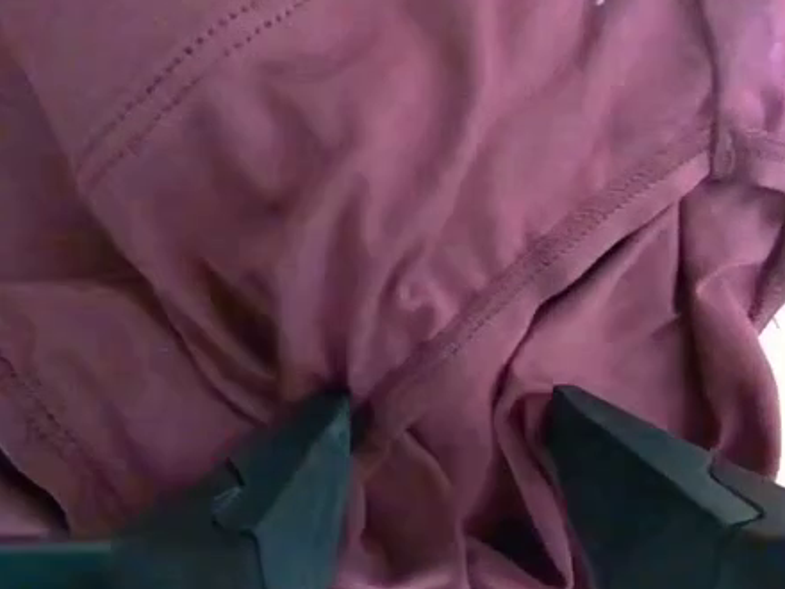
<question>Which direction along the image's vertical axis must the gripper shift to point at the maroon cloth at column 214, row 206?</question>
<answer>up</answer>
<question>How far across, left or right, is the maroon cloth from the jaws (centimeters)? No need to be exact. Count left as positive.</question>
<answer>+4</answer>
